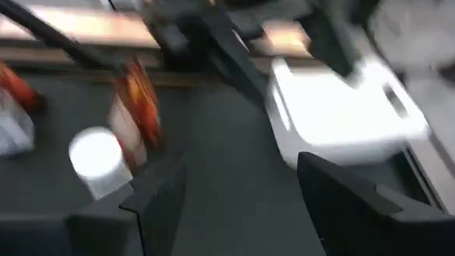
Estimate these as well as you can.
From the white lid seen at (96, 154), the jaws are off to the right as seen in the photo.
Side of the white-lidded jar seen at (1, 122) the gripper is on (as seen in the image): right
